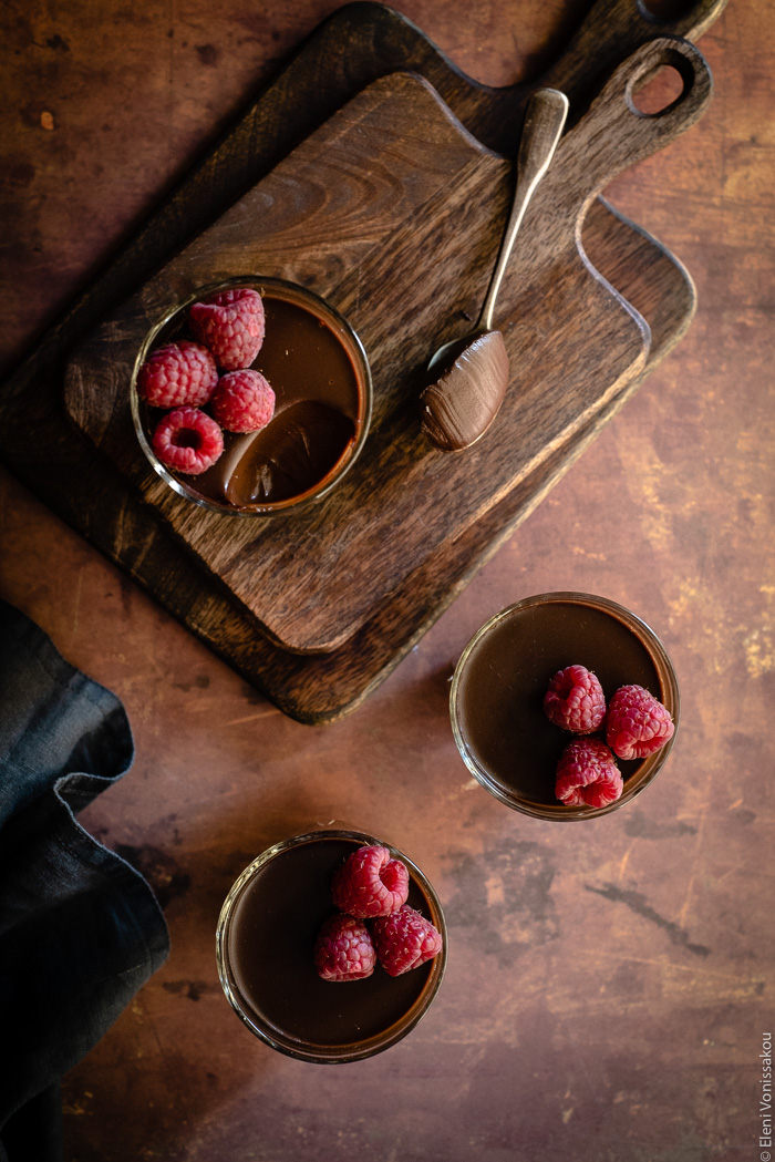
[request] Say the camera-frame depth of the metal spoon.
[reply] 33.0cm
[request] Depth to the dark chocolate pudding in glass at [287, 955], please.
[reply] 33.8cm
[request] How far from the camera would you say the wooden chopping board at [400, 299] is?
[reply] 33.6cm
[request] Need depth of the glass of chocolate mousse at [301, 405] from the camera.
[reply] 32.1cm
